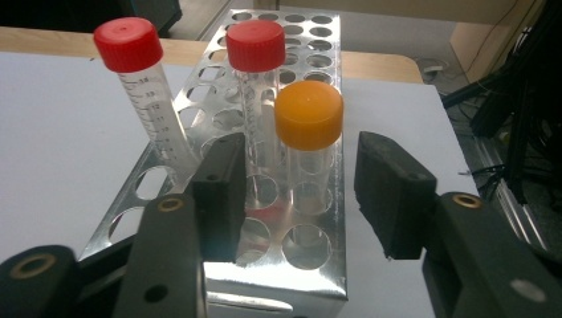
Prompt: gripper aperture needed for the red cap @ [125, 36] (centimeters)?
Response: 2.0 centimeters

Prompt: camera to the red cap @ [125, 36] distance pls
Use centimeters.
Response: 9.8 centimeters

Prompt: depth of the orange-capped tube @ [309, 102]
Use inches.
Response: 3.3 inches

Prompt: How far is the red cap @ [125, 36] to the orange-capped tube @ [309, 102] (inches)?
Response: 2.7 inches

